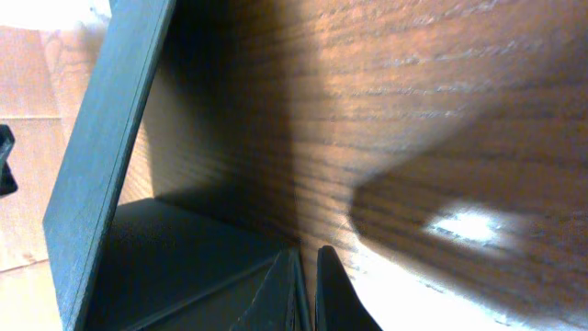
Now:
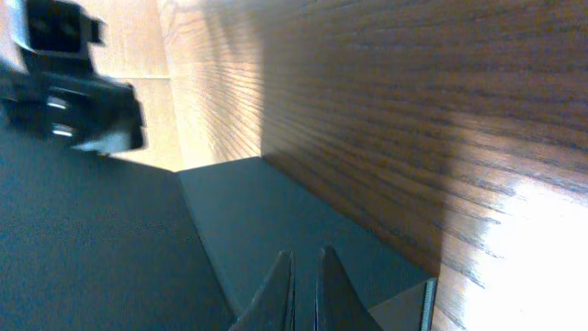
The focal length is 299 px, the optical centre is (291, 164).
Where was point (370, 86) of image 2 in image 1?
[239, 147]
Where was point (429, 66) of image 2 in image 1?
[279, 134]
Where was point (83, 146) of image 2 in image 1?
out of view
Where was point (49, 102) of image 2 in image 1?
out of view
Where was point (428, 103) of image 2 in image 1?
[283, 167]
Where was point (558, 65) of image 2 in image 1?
[363, 144]
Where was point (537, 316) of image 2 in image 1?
out of view
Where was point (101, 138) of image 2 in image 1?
out of view
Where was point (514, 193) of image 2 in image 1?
[353, 250]
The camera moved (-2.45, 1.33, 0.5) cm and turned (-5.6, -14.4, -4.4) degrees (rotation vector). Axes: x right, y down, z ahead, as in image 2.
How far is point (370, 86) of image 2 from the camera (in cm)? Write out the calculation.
In image 1: (239, 147)
Lens distortion: small
Corrected for the turn = (239, 147) rotated by (5.6, 14.4, 4.4) degrees = (317, 117)
Disparity in x = 317 - 370 = -53 px
Pixels from centre = 317 - 291 = 26 px
Depth = (focal length * move right - pixels from centre * move ahead) / disparity = (299 * (-2.45) - 26 * 0.5) / (-53) = (-732.55 - 13) / (-53) = -745.55 / (-53) = 14.1 cm
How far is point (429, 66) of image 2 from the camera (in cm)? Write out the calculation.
In image 1: (279, 134)
Lens distortion: small
Corrected for the turn = (279, 134) rotated by (5.6, 14.4, 4.4) degrees = (359, 105)
Disparity in x = 359 - 429 = -70 px
Pixels from centre = 359 - 291 = 68 px
Depth = (focal length * move right - pixels from centre * move ahead) / disparity = (299 * (-2.45) - 68 * 0.5) / (-70) = (-732.55 - 34) / (-70) = -766.55 / (-70) = 11.0 cm
